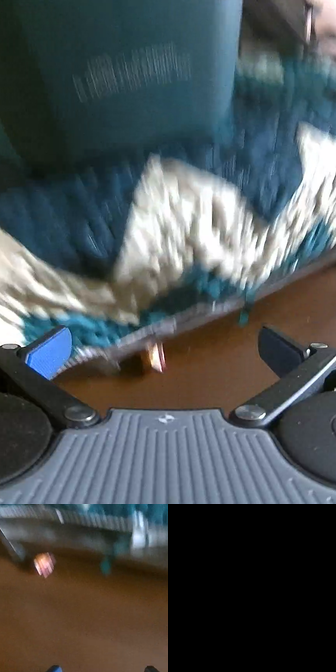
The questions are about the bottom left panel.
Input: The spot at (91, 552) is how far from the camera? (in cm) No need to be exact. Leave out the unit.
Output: 39
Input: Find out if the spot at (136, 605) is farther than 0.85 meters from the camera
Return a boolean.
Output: false
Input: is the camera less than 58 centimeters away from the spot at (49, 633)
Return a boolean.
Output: true
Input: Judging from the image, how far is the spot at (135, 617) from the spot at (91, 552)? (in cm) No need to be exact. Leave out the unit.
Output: 15
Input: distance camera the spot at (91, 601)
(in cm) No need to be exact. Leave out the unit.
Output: 44
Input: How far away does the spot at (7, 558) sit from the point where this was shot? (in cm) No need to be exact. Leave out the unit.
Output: 52
